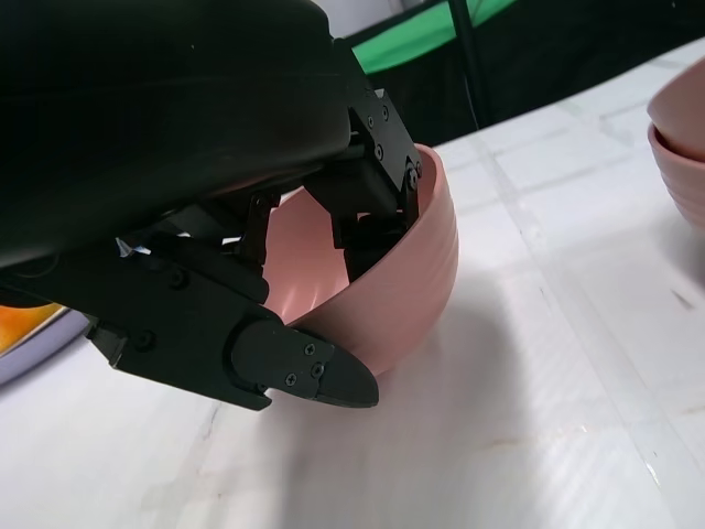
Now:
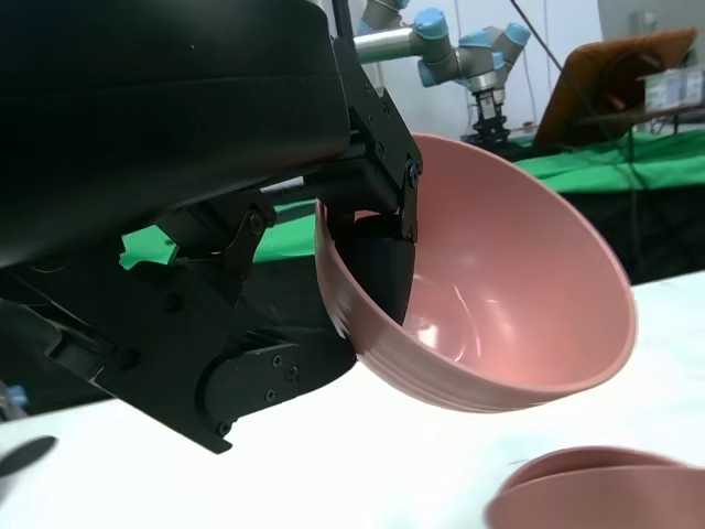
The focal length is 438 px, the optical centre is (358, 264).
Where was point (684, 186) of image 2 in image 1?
out of view
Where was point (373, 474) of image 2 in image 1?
[489, 206]
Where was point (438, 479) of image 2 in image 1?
[568, 194]
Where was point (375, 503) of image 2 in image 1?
[494, 224]
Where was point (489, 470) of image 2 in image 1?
[633, 174]
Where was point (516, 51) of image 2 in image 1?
out of view
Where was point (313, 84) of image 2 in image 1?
on the gripper
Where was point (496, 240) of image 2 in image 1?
out of view
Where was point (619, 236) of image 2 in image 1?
out of view
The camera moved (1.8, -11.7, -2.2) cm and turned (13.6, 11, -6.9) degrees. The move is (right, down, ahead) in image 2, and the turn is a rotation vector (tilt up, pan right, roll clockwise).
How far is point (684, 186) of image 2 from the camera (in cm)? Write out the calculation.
Same point in image 1: out of view, so can't triangulate
Depth by eye ≈ 74.4 cm
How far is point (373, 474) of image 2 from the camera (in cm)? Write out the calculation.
Same point in image 1: (489, 206)
Lens distortion: small
With the camera's turn undone = (489, 206) rotated by (-13.6, -11, 6.9) degrees = (401, 321)
Disparity in y = 321 - 474 = -153 px
Pixels from centre = 321 - 264 = 57 px
Depth = (focal length * move down - pixels from centre * move ahead) / disparity = (438 * (-11.7) - 57 * (-2.2)) / (-153) = (-5124.6 - (-125.4)) / (-153) = -4999.2 / (-153) = 32.7 cm
